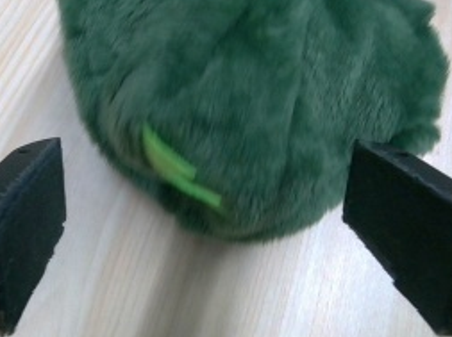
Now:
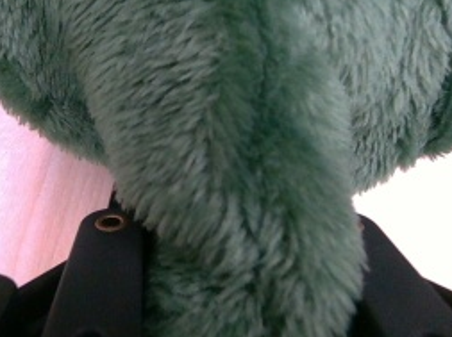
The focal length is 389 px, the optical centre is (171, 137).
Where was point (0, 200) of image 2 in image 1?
[95, 189]
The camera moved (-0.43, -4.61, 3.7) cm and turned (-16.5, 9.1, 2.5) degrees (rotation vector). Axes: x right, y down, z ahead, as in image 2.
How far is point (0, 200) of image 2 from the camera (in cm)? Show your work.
Same point in image 1: (95, 189)
Lens distortion: small
With the camera's turn undone = (95, 189) rotated by (16.5, -9.1, -2.5) degrees = (28, 81)
Parallax in y = 81 − 200 = -119 px
Pixels from centre = 81 − 137 = -56 px
Depth = (focal length × move down − pixels from centre × move ahead) ÷ parallax = (389 × (-4.61) − (-56) × 3.7) ÷ (-119) = (-1793.29 − (-207.2)) ÷ (-119) = -1586.09 ÷ (-119) = 13.3 cm
